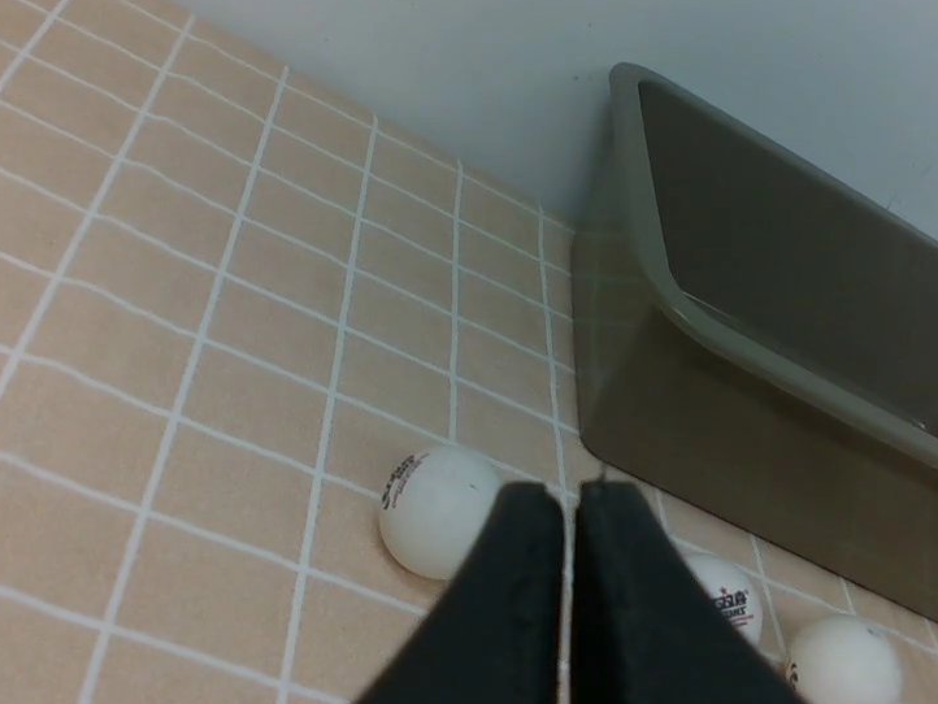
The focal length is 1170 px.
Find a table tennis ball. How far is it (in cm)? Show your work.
Pixel: (443, 483)
Opposite edges: (403, 565), (462, 448)
Size in pixels = sqrt((462 - 403)^2 + (565 - 448)^2) = 131 px
True size ≈ 3.9 cm
Depth = focal length * true size / size in pixels = 1170 * 3.9 / 131 = 34.8 cm
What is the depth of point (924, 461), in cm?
43.7
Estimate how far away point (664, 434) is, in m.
0.449
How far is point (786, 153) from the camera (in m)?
0.599
